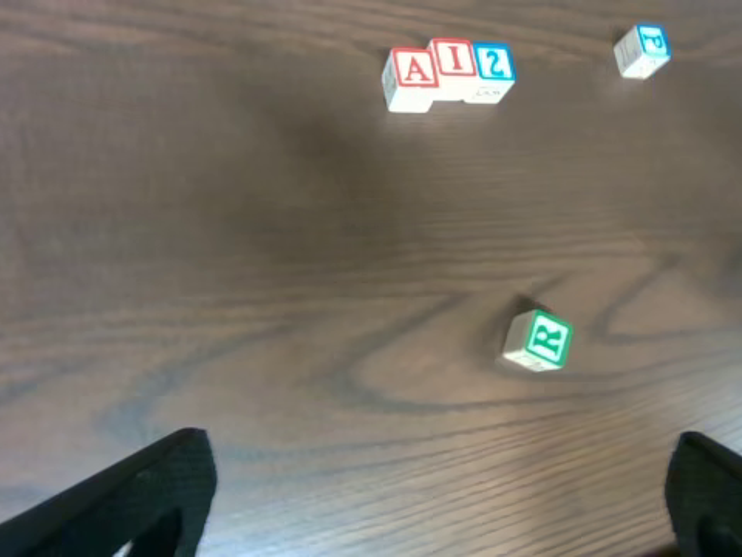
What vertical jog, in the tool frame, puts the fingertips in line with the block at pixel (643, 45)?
up 2.5 in
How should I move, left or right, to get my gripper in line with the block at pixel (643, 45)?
right
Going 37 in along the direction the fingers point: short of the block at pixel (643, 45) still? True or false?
false
